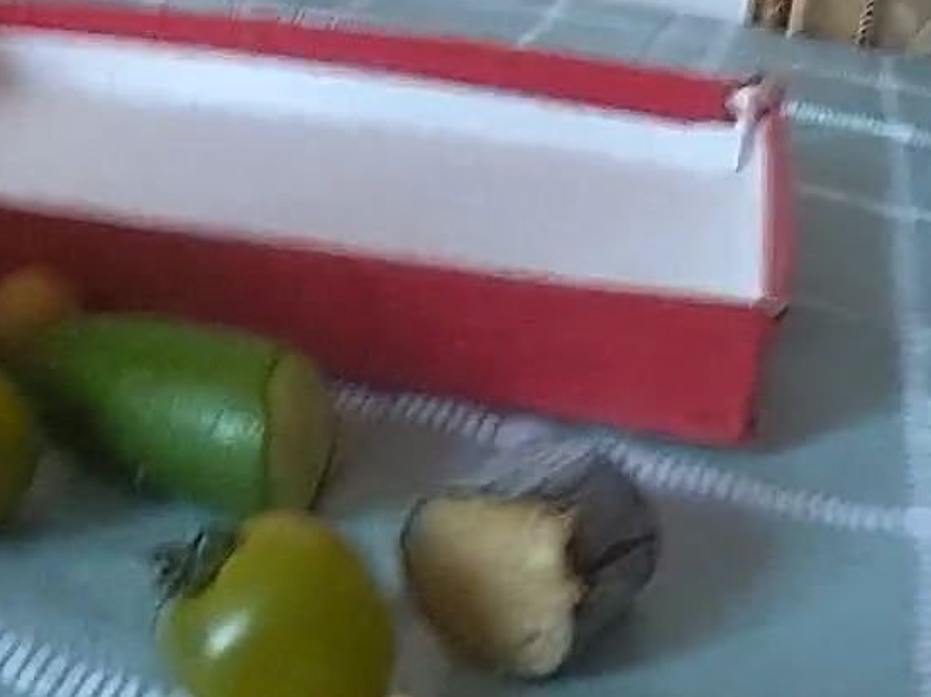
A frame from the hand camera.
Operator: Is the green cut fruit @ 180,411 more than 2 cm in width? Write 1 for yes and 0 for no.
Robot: 1
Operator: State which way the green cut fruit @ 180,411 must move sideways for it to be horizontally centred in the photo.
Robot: right
